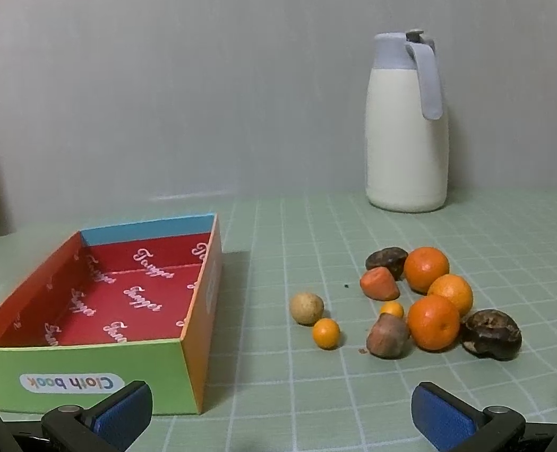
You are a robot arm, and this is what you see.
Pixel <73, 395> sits 209 mm from the camera.
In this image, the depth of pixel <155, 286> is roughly 399 mm.
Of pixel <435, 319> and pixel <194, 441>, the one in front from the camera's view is pixel <194, 441>.
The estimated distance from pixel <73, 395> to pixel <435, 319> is 248 mm.
